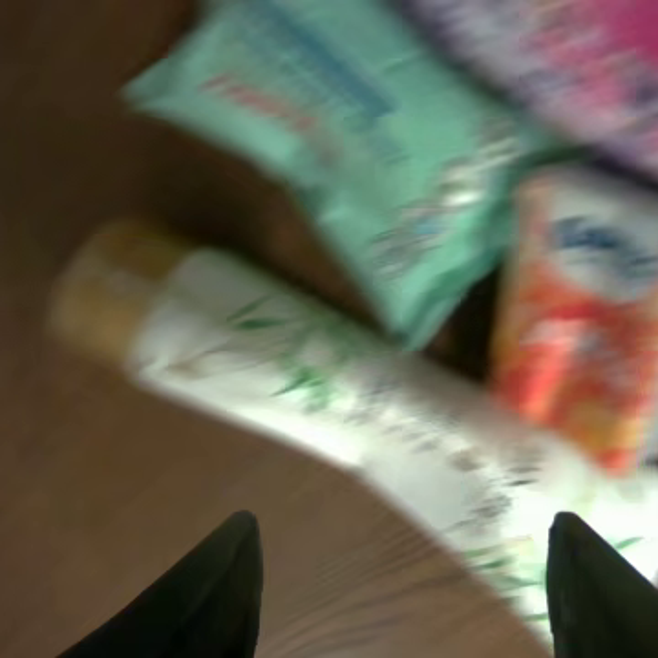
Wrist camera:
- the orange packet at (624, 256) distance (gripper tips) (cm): 9.0
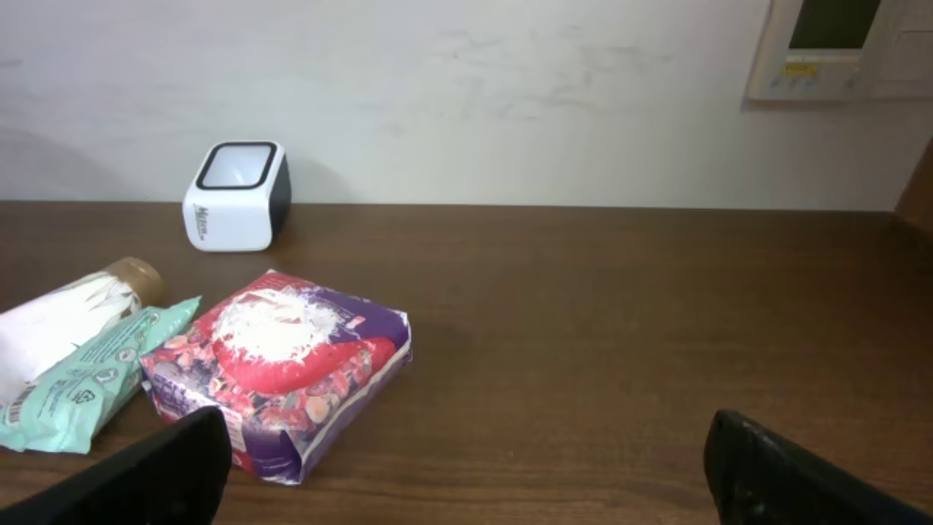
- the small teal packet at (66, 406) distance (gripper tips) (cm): 30.0
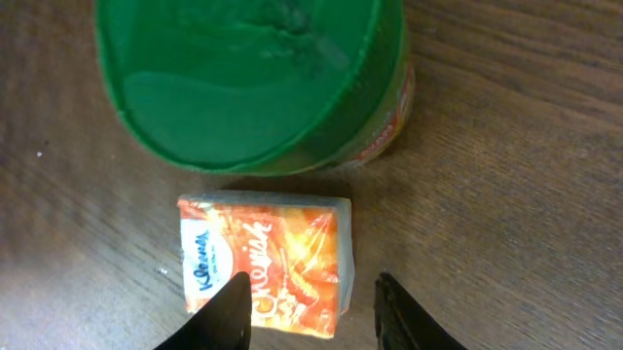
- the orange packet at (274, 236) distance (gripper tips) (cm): 3.0
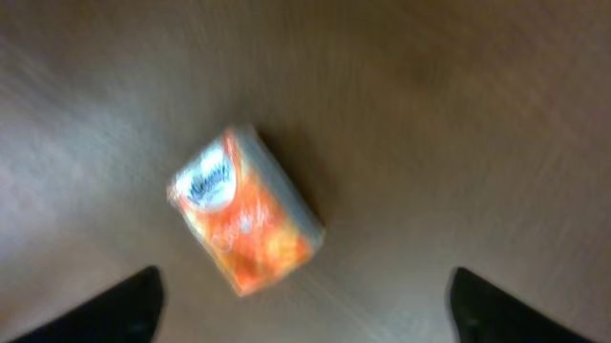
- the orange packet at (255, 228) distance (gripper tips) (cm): 6.7
